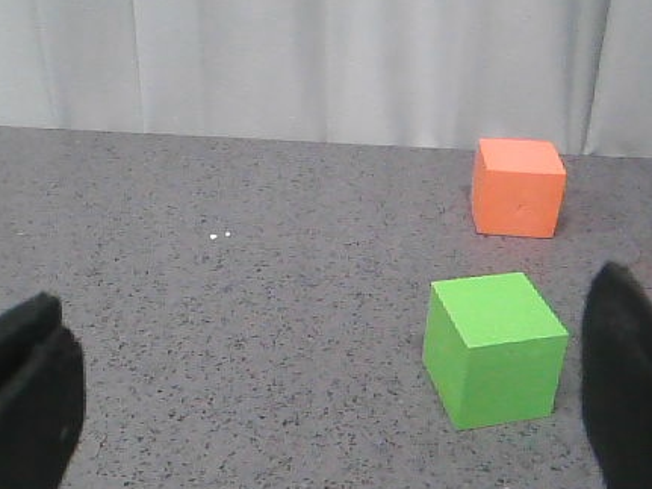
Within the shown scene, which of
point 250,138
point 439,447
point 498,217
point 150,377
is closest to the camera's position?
point 439,447

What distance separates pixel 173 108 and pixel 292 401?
0.390 metres

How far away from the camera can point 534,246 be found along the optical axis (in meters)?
0.595

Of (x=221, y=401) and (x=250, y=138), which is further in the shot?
(x=250, y=138)

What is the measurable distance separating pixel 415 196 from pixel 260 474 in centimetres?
32.1

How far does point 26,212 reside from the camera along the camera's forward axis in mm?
622

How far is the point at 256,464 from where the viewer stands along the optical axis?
0.412 metres

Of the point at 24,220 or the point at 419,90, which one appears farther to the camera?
the point at 419,90

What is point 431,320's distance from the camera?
45.3cm

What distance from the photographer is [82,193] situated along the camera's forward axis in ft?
2.131

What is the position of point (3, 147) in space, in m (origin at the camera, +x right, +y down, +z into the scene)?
(-0.307, -0.093, 0.717)

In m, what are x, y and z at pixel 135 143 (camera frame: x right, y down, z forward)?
(-0.187, -0.100, 0.733)

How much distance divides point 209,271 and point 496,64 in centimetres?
34.2

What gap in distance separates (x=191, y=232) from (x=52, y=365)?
51.6 centimetres

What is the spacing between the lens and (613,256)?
58.5 centimetres

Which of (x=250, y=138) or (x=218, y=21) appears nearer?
(x=218, y=21)

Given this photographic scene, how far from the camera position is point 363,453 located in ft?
1.375

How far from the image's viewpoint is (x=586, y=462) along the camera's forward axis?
41.6cm

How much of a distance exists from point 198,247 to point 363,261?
0.129 m

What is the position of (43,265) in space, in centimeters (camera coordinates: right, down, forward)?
(-20.8, 1.5, 56.0)

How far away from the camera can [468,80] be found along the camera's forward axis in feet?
2.311

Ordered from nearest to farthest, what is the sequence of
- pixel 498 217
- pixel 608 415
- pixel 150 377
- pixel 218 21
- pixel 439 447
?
pixel 608 415 → pixel 439 447 → pixel 150 377 → pixel 498 217 → pixel 218 21

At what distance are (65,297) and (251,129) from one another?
0.287 meters
